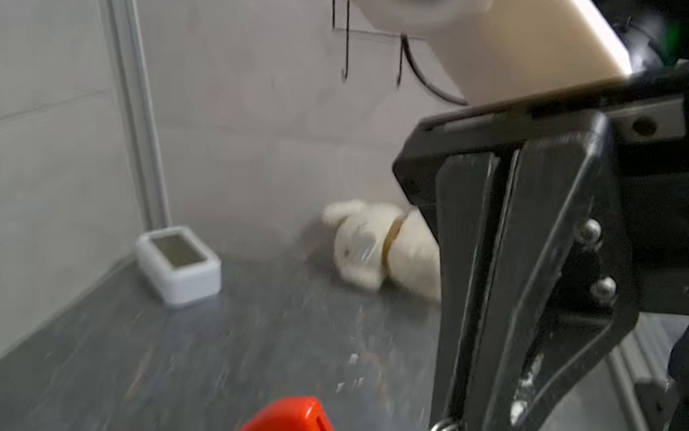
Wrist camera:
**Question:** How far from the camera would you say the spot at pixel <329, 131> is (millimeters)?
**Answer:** 732

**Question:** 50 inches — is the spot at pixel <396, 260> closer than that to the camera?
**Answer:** yep

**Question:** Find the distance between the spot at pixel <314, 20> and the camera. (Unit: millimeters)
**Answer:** 675

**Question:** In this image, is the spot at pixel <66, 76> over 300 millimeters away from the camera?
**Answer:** yep

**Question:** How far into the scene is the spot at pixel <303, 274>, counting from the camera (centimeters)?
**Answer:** 72.5

